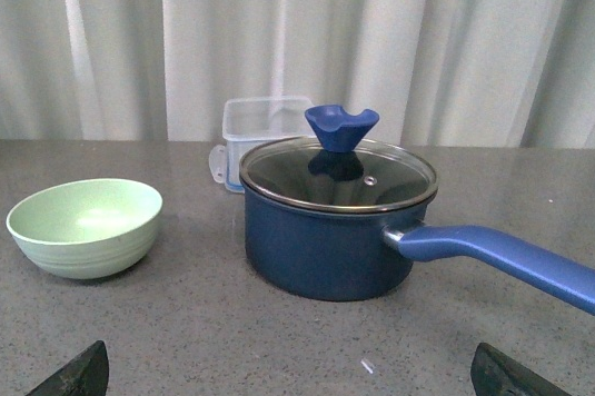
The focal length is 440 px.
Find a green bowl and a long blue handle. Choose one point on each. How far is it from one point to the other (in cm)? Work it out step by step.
Green bowl: pixel (86, 228), depth: about 44.8 cm
Long blue handle: pixel (495, 261), depth: about 25.9 cm
Difference across the image: about 31.0 cm
Depth difference = 44.8 - 25.9 = 18.9 cm
Total distance = sqrt(difference across the image^2 + depth difference^2) = sqrt(31.0^2 + 18.9^2) = 36.3 cm
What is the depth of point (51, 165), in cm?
65.1
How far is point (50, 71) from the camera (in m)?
0.715
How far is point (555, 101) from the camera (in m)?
0.726
